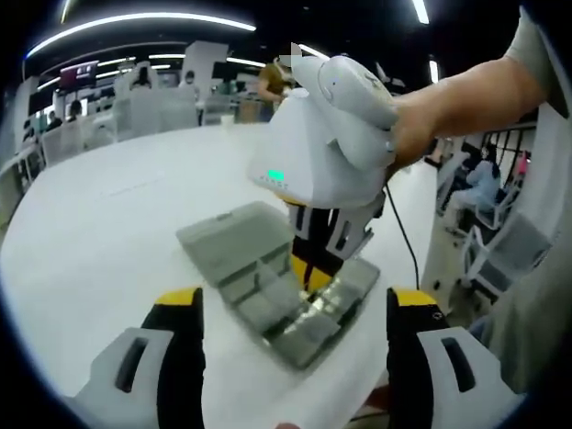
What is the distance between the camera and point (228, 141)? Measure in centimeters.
75.6 centimeters.
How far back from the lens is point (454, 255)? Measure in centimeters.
148.1 centimeters.
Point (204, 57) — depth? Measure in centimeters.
345.1 centimeters.
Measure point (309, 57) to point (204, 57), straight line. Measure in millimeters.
5596 millimeters.
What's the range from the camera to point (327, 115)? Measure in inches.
2.7 inches.
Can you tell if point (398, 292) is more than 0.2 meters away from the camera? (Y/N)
N.
